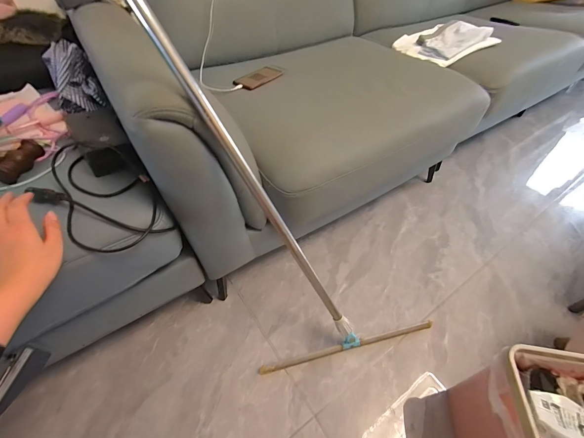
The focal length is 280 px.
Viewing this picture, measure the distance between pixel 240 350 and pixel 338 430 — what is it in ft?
0.968

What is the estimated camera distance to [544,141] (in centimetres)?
169.6

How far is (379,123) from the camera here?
29.70 inches

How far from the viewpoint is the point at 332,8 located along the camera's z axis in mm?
1154

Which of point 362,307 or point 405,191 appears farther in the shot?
point 405,191

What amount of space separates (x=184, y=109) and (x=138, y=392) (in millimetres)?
672

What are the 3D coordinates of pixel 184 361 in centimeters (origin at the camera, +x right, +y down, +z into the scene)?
(-27.7, 36.6, 71.5)

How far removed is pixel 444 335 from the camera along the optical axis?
2.531ft

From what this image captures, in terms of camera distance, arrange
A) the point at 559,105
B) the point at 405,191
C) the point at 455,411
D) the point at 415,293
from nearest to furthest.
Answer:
the point at 455,411 < the point at 415,293 < the point at 405,191 < the point at 559,105

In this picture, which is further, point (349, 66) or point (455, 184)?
point (455, 184)

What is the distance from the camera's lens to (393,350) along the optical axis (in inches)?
28.88

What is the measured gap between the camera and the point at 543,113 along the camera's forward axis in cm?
159.9

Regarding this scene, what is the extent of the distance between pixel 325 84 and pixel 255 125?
32.1 centimetres

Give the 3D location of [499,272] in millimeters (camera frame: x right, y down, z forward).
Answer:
(672, 172, 898)

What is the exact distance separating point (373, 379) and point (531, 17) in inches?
75.97

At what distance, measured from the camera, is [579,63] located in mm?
1218

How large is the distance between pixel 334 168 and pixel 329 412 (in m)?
0.567

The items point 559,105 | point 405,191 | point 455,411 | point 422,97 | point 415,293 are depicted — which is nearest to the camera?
point 455,411

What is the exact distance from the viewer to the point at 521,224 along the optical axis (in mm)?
1044

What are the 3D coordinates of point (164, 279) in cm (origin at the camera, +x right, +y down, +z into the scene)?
(-28.2, 13.3, 61.3)

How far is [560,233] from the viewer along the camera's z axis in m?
1.059

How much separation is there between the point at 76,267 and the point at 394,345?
73.4 cm

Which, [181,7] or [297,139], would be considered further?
[181,7]
